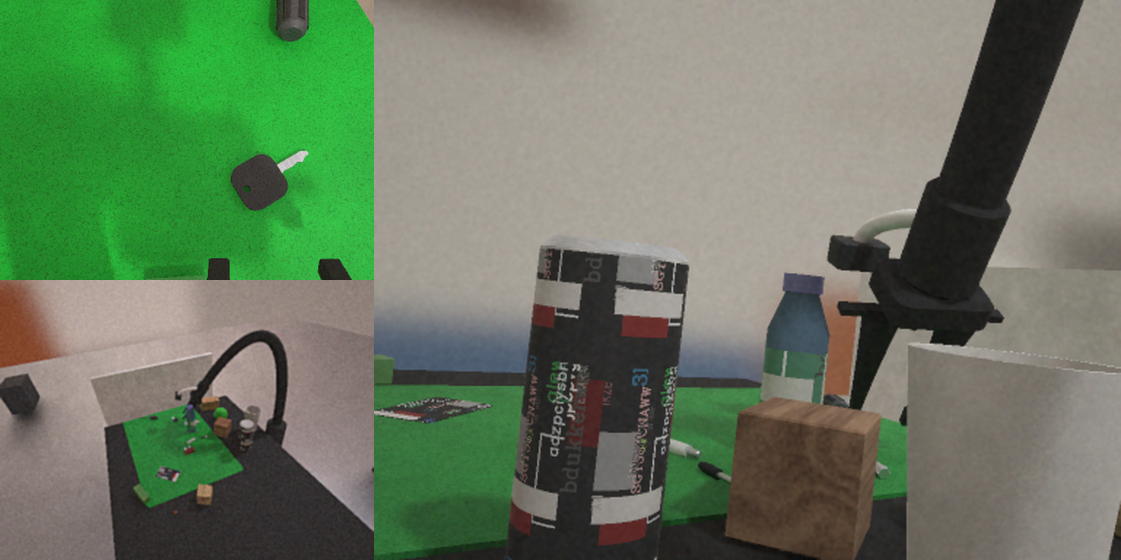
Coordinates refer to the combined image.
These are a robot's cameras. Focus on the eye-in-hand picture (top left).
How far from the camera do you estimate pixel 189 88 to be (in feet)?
0.551

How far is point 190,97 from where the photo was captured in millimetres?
165

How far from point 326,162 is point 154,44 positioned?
0.436 feet

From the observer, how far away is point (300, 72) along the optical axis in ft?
0.542

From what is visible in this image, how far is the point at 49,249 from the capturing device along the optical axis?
0.143 meters

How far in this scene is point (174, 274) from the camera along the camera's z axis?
13.2 centimetres

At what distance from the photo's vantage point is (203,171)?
149 millimetres

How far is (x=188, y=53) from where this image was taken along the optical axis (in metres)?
0.176

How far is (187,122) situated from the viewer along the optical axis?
160 mm

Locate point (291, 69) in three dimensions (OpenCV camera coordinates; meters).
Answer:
(0.069, -0.046, 0.167)

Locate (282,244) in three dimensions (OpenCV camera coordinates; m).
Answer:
(0.051, 0.056, 0.132)

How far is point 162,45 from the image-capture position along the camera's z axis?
180 millimetres

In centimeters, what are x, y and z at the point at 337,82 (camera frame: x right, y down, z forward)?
(9.8, -3.8, 16.1)
